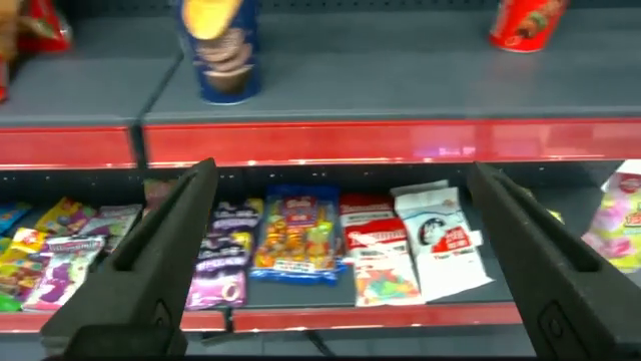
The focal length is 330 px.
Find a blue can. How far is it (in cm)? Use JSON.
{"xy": [216, 21], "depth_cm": 26.8}
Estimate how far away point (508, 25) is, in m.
0.39
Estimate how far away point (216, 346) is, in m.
0.93
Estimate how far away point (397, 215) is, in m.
0.70
